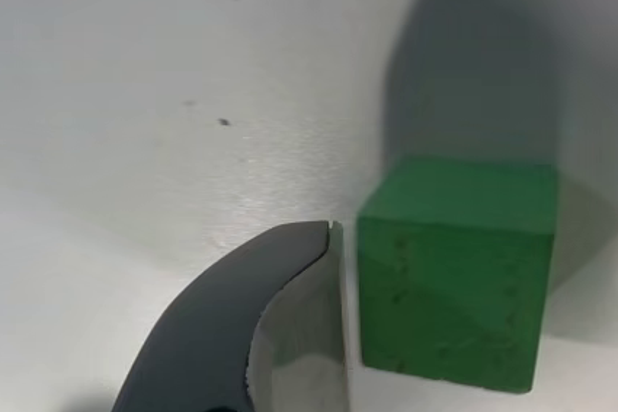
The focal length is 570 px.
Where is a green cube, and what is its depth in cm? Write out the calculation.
Location: (455, 236)
Edges: (358, 256), (547, 281)
Span in pixels = √((547 − 358)² + (281 − 256)²) = 191 px
Physical span ≈ 3.5 cm
Distance = focal length × physical span ÷ span in pixels = 570 × 3.5 ÷ 191 = 10.4 cm
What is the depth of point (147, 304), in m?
0.208
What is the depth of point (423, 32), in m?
0.130
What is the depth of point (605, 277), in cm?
14.5
